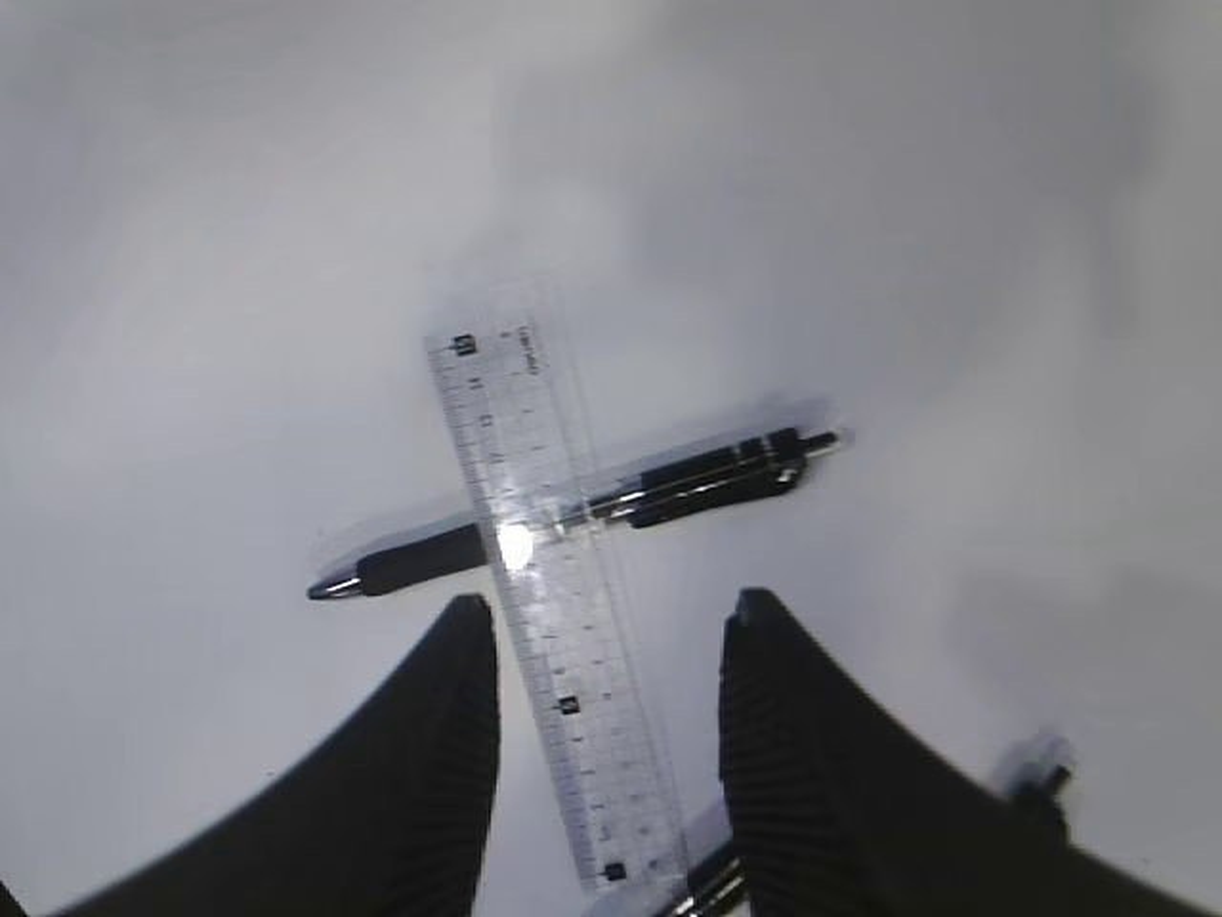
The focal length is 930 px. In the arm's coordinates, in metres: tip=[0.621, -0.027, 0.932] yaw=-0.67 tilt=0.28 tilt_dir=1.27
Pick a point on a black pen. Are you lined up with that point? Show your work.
Black pen: pixel (760, 467)
Spot straight below the gripper: (646, 436)
Offset right in the picture: about 0.031 m
Offset up in the picture: about -0.006 m
Picture right, in the arm's axes = (cos(yaw), sin(yaw)) = (cos(-0.67), sin(-0.67)) = (0.784, -0.621)
Picture up, in the arm's axes = (-sin(yaw), cos(yaw)) = (0.621, 0.784)
Move = offset right * picture right + offset up * picture up = 0.031 * (0.784, -0.621) + (-0.006) * (0.621, 0.784) = (0.021, -0.024) m
New position = tip + move = (0.621, -0.027) + (0.021, -0.024) = (0.642, -0.051) m
Length of the move = sqrt(0.021^2 + (-0.024)^2) = 0.032 m
Lined up (within 0.02 m)? 0.032 >= 0.02, so no
